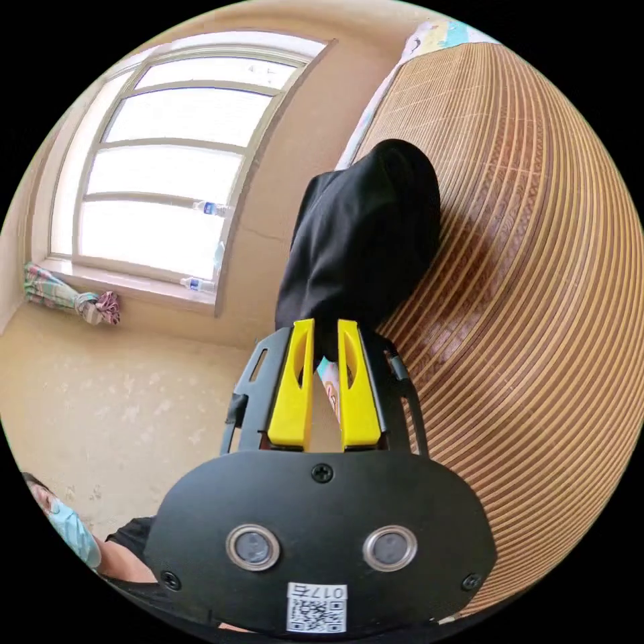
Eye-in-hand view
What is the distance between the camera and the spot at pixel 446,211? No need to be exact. 15 centimeters
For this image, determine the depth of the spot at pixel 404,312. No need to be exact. 19 centimeters
